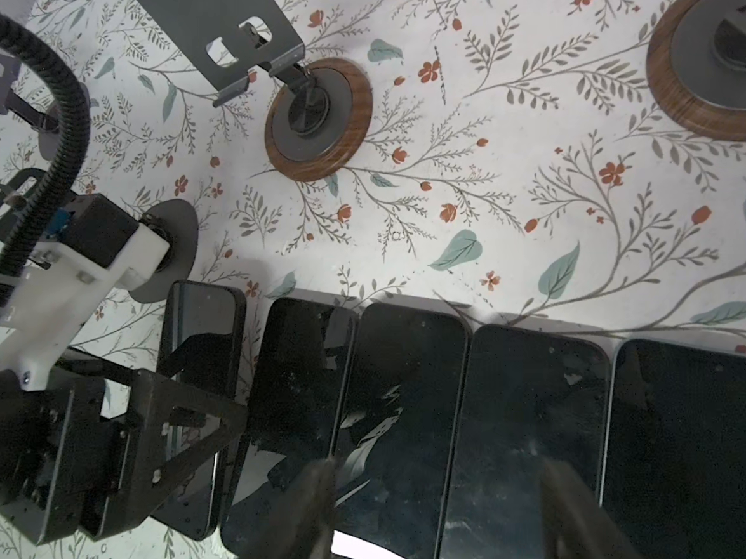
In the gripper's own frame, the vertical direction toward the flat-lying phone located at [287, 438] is down.
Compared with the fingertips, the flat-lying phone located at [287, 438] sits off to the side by 3.5 inches to the left.
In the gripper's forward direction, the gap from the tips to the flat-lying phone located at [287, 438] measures 4.8 inches.
